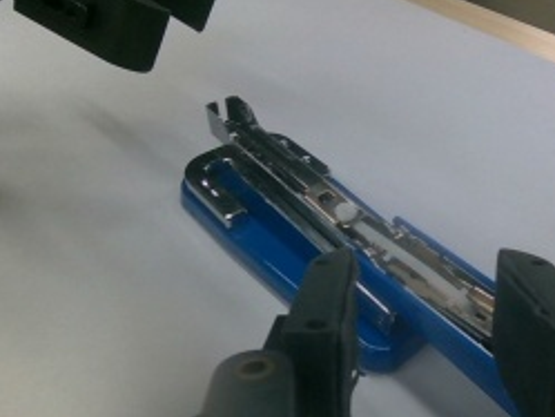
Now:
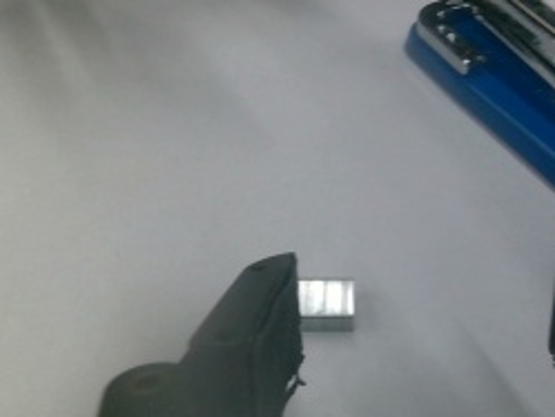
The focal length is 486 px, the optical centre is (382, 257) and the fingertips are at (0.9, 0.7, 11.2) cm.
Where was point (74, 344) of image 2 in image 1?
out of view
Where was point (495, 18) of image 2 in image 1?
[250, 171]
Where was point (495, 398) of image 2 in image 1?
out of view
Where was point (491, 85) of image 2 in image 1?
[254, 234]
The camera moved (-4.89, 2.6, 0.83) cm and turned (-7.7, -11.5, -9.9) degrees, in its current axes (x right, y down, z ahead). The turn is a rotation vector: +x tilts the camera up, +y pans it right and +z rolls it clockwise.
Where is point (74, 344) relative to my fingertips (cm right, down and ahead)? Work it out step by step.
Match in image 1: out of view, so can't triangulate
Depth ~ 13.3 cm
Right of the camera = (x - centre x) * depth / focal length = (74 - 382) * 13.3 / 486 = -8.4 cm
Down from the camera = (y - centre y) * depth / focal length = (344 - 257) * 13.3 / 486 = 2.4 cm
From the fingertips = (right, down, depth) - fingertips = (-8.4, 2.4, 13.3) - (0.9, 0.7, 11.2) = (-9.3, 1.7, 2.1) cm
Between the fingers? no
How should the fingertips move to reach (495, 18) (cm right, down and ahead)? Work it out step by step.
Match in image 1: (250, 171)
Lens distortion: small
Corrected for the turn = (250, 171) rotated by (7.7, 11.5, 9.9) degrees = (370, 92)
Disparity in x = 370 - 495 = -125 px
Pixels from centre = 370 - 382 = -12 px
Depth = (focal length * move right - pixels from centre * move ahead) / disparity = (486 * (-4.89) - (-12) * 0.83) / (-125) = (-2376.54 - (-9.96)) / (-125) = -2366.58 / (-125) = 18.9 cm
Right of the camera = (x - centre x) * depth / focal length = (495 - 382) * 18.9 / 486 = 4.4 cm
Down from the camera = (y - centre y) * depth / focal length = (18 - 257) * 18.9 / 486 = -9.3 cm
From the fingertips = (right, down, depth) - fingertips = (4.4, -9.3, 18.9) - (0.9, 0.7, 11.2) = (3.5, -10.0, 7.7) cm
Between the fingers? no
